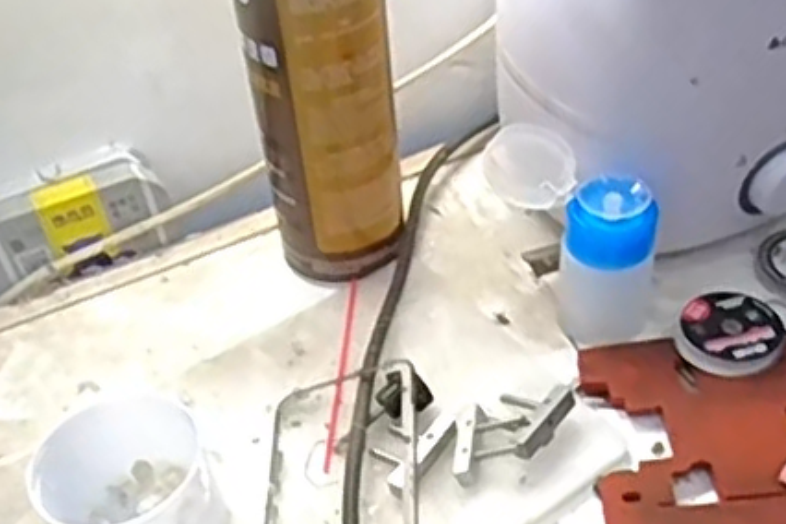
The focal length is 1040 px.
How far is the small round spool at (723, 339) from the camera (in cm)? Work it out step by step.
Opposite edges: (673, 335), (785, 335)
Actual size ~ 5.2 cm
Size in the image = 785 - 673 = 112 px
Distance = focal length * actual size / size in the image = 1040 * 5.2 / 112 = 48.3 cm
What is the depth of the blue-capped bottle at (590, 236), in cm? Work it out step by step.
Opposite edges: (521, 122), (631, 338)
Actual size ~ 11.6 cm
Size in the image = sqrt((631 - 521)**2 + (338 - 122)**2) = 242 px
Distance = focal length * actual size / size in the image = 1040 * 11.6 / 242 = 49.9 cm
